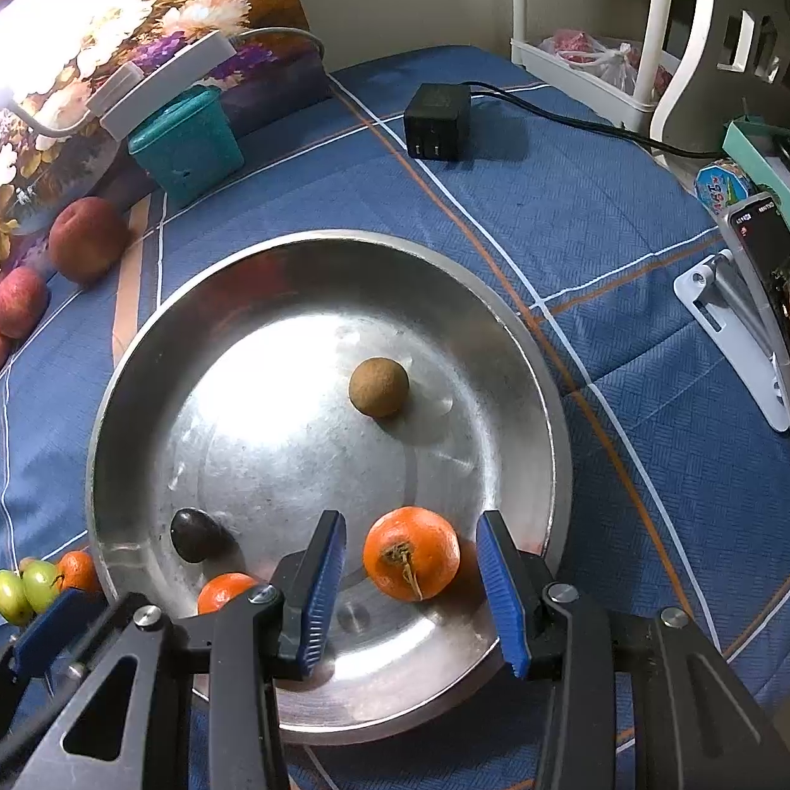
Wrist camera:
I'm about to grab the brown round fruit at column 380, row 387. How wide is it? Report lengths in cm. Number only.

2.6

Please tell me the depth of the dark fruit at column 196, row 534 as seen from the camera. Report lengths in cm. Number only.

15.1

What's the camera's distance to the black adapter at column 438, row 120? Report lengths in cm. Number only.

18.9

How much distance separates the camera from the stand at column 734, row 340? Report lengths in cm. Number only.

16.0

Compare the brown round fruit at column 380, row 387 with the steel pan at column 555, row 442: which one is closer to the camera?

steel pan

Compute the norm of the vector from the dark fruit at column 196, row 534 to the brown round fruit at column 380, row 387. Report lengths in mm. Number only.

106

